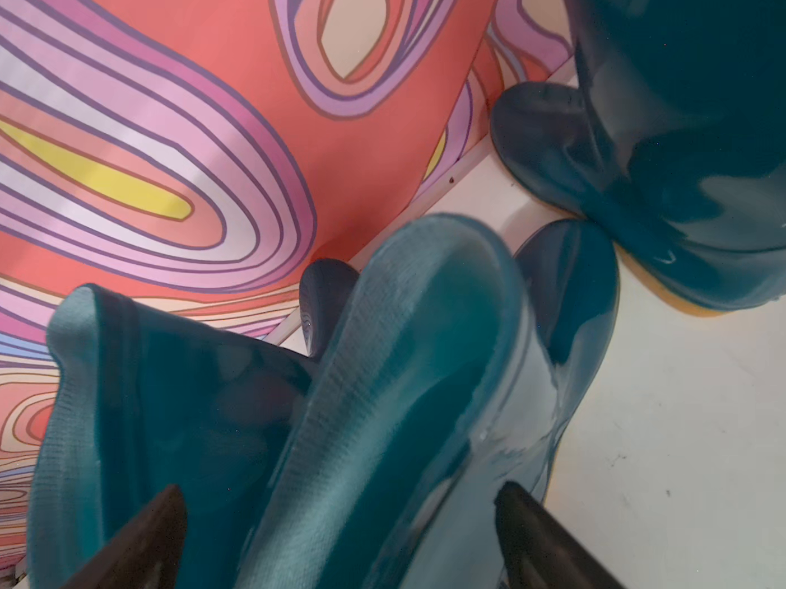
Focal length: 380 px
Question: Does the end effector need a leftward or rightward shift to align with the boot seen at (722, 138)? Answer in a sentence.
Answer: To grasp the boot seen at (722, 138), the jaws have to slide right.

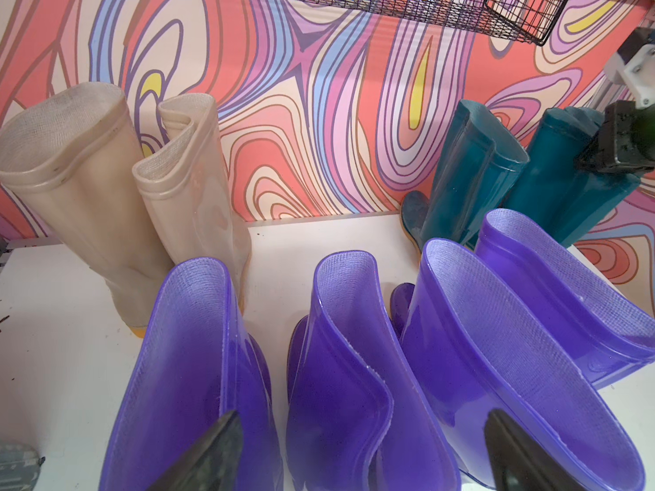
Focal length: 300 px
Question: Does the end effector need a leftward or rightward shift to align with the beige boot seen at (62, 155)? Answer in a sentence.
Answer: To grasp the beige boot seen at (62, 155), the jaws have to slide left.

